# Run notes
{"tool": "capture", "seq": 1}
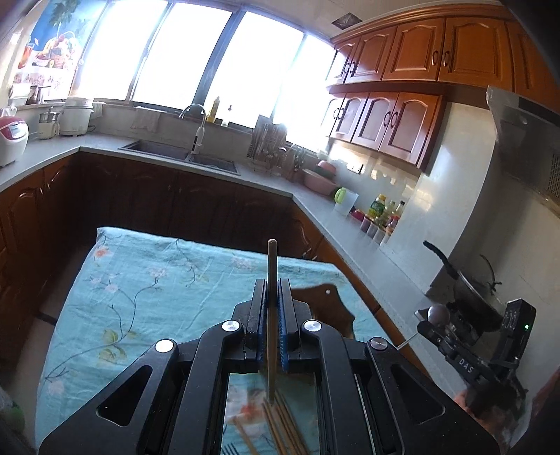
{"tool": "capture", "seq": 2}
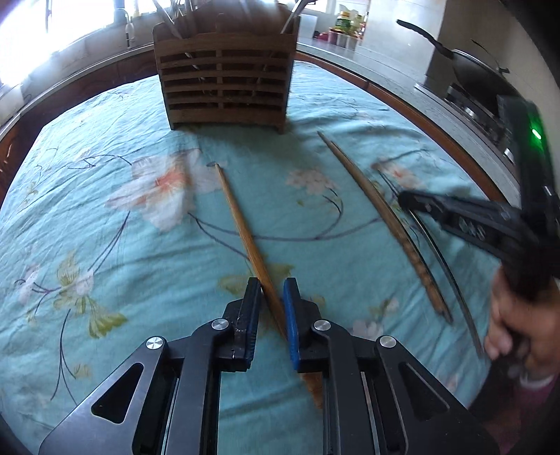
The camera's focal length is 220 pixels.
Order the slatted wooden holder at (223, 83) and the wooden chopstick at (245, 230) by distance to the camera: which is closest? the wooden chopstick
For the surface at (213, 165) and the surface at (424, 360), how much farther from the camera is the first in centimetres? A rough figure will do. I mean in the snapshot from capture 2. 9 cm
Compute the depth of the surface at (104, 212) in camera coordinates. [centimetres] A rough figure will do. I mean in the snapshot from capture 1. 108 cm
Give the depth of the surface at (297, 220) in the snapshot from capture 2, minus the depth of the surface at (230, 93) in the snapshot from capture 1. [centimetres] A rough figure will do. -142 cm
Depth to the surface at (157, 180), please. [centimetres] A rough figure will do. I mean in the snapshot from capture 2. 17 cm
